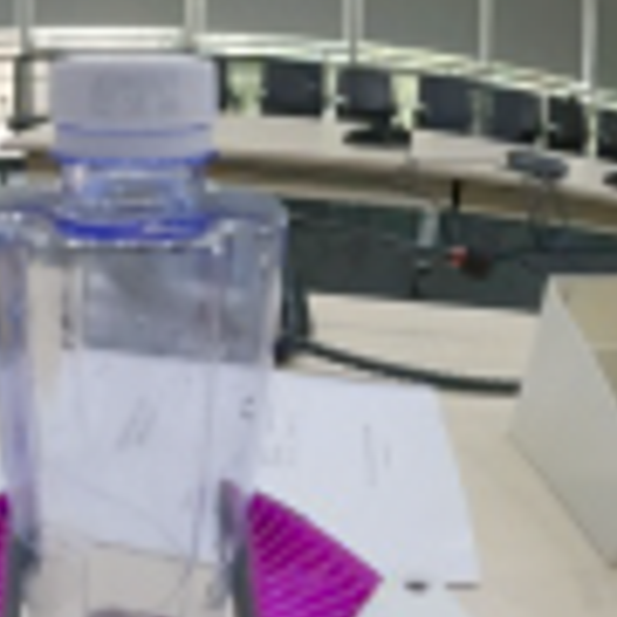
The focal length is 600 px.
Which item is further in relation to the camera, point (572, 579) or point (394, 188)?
point (394, 188)

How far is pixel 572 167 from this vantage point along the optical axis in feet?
6.53

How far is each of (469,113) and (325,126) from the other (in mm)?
3175

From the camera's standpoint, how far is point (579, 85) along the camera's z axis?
5.55m

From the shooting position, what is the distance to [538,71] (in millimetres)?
5393

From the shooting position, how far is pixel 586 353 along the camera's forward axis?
347 millimetres

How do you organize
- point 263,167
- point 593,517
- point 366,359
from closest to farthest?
point 593,517 → point 366,359 → point 263,167

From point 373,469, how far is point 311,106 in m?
4.63

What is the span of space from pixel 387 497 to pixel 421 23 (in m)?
5.39

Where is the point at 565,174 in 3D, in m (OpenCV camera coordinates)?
(0.814, -0.376, 1.679)

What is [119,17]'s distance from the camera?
430.3cm

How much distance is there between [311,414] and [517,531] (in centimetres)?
17.1

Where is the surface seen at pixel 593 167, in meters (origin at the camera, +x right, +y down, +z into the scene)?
(1.168, -0.506, 2.126)

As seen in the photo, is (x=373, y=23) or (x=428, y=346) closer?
(x=428, y=346)

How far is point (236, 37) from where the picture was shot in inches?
181.98

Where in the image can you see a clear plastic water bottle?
[126, 359]

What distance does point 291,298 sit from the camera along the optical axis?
0.53 m

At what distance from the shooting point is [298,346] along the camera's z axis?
499mm
